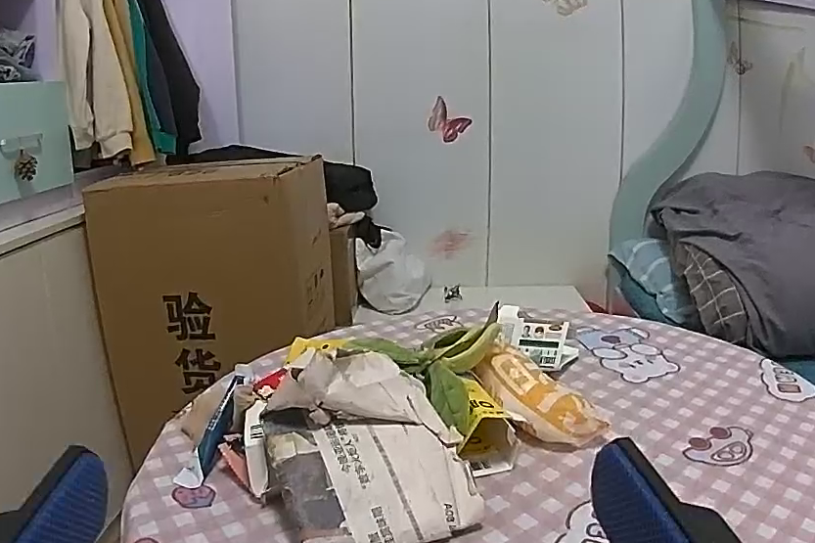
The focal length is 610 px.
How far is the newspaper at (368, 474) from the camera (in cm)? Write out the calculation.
True size ≈ 10.4 cm
Edges: (280, 494), (456, 456)
Apparent size = √((456 − 280)² + (494 − 456)²) = 180 px
Depth = focal length × true size ÷ apparent size = 610 × 10.4 ÷ 180 = 35.2 cm
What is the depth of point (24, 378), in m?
0.976
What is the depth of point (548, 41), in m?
1.547
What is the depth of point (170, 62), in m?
1.446
